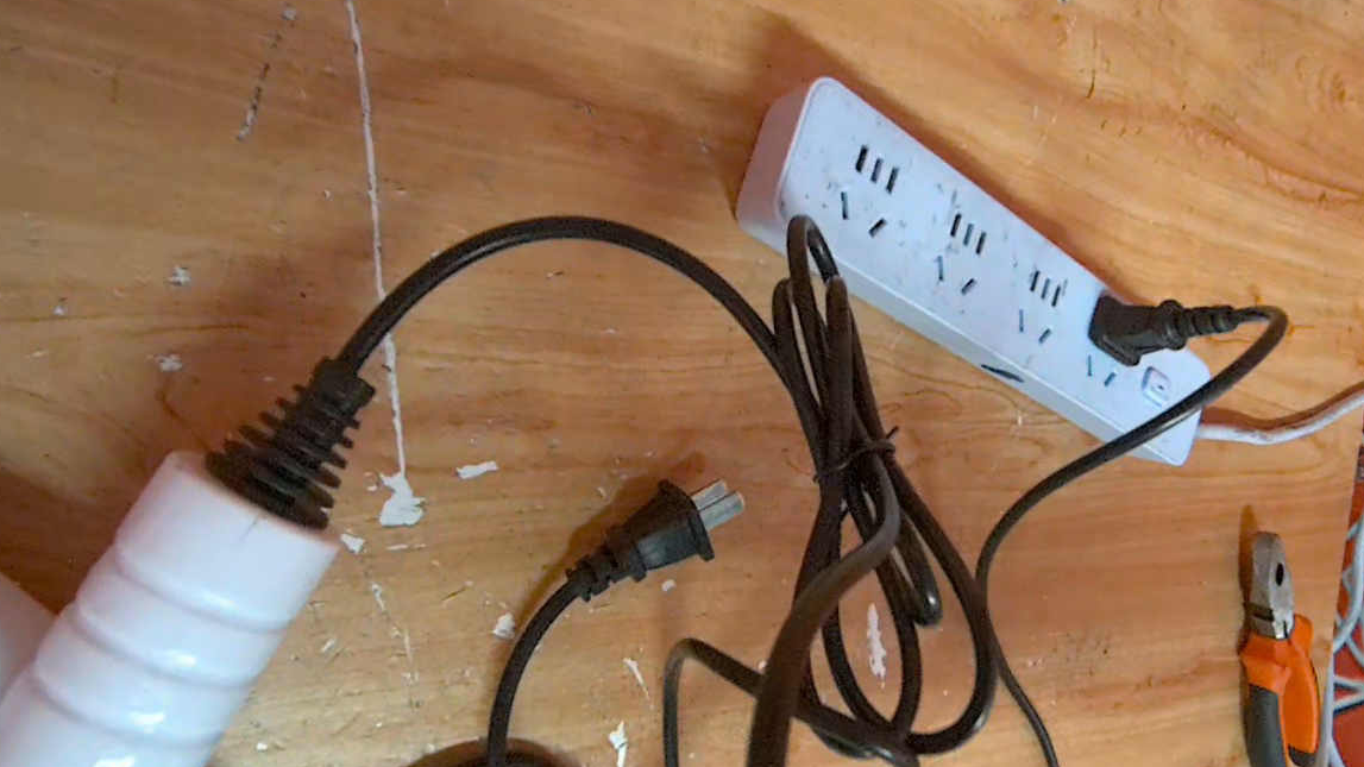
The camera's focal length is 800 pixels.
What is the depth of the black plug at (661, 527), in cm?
22.9
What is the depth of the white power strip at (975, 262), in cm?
27.7
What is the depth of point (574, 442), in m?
0.230
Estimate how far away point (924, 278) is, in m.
0.257
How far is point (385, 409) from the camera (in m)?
0.203
